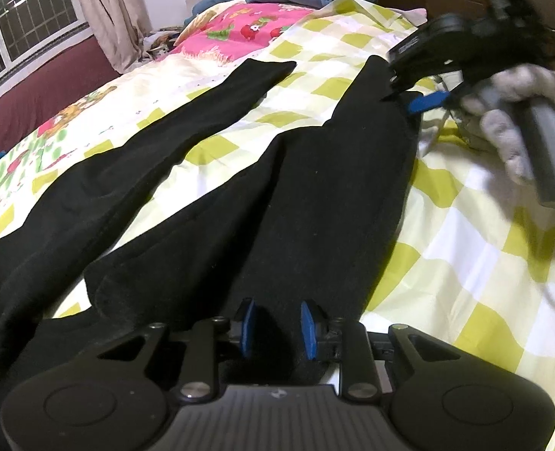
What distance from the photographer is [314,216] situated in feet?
0.619

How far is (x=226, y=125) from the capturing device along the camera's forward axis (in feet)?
1.189

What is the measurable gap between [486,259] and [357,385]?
158 mm

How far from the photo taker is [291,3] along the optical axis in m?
0.682

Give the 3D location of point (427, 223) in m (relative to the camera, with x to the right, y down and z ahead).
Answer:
(0.109, -0.002, 0.185)

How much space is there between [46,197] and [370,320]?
41.9 cm

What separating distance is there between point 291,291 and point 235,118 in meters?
0.293

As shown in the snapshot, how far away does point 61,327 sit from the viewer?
0.164 metres

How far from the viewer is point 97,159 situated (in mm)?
351

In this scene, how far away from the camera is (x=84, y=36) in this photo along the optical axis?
1.368 m

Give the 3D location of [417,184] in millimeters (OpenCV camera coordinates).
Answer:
(117, -35, 215)

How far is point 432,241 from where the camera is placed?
17.4 centimetres

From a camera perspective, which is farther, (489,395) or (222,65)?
(222,65)

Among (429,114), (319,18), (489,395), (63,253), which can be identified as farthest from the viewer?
(319,18)

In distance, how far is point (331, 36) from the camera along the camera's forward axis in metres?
0.568

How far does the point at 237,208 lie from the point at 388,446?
0.165m

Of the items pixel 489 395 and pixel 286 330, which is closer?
pixel 489 395

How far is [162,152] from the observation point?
32.5 centimetres

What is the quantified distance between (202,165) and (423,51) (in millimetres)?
238

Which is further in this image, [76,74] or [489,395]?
[76,74]

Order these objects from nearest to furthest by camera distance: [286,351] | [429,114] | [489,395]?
[489,395], [286,351], [429,114]

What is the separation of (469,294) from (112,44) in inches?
84.11

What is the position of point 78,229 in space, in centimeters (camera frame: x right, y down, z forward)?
(-19.7, 0.2, 23.1)
